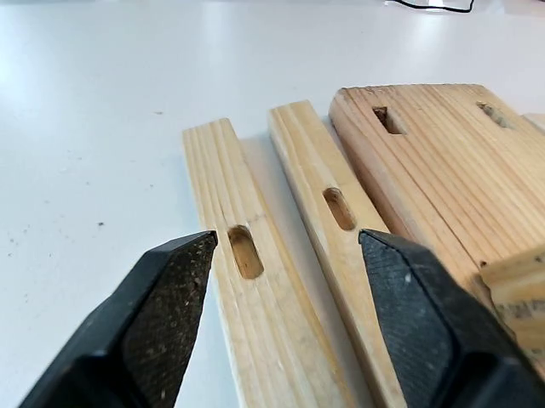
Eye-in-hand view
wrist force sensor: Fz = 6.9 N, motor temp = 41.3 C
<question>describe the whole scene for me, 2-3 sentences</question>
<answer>The view looks down at a white tabletop with two narrow wooden strips side by side, each with a rounded slot. To their right is a wider wooden piece with slots in its top, and part of another wooden piece shows at the right edge. Black gripper fingers come in from the bottom, and a bit of dark cable is visible at the top.</answer>
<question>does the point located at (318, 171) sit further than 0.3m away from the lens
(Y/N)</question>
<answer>N.</answer>
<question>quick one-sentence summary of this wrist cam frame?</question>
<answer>Two black gripper fingers are over a white surface holding several pale wooden pieces with slots cut in them.</answer>
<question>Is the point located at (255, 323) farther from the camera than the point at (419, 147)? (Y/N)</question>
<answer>N.</answer>
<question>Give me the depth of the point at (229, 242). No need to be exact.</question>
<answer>Somewhere near 0.13m.</answer>
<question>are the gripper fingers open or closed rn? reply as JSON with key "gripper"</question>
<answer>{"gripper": "open"}</answer>
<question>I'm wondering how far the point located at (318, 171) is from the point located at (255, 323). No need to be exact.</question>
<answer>Roughly 0.09m in a straight line.</answer>
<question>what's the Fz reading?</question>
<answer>Fz is reading 6.9 N.</answer>
